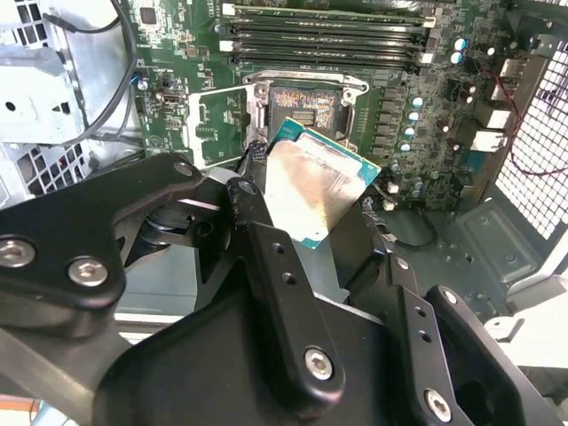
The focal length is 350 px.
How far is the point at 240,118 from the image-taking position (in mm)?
304

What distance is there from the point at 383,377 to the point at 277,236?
0.04 m

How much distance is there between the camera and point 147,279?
0.873 ft

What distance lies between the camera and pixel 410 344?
0.08 metres

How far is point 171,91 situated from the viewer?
28.4 cm

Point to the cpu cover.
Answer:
[194,129]

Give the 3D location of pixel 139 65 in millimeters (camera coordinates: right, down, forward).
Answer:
(-114, -117, 280)

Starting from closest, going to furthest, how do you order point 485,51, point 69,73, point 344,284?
1. point 344,284
2. point 485,51
3. point 69,73

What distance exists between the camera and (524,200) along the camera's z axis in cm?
25.9

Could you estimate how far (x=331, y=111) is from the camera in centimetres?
29.4

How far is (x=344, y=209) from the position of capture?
0.15m

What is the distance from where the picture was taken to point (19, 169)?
252 mm

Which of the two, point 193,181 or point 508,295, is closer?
point 193,181

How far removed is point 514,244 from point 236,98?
24.1 centimetres

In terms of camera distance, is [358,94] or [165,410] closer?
[165,410]

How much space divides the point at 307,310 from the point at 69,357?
0.140ft

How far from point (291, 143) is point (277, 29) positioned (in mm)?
167

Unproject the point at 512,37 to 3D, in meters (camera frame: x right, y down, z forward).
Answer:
(0.173, -0.130, 0.261)
